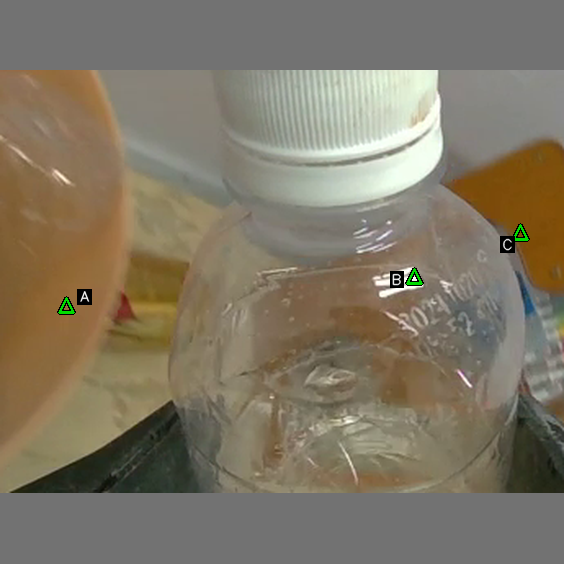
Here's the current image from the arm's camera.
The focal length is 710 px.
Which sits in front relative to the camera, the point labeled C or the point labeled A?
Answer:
The point labeled A is closest.
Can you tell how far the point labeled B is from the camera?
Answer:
Somewhere near 10.6 centimetres.
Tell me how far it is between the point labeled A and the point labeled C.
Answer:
Around 30.1 centimetres, point to point.
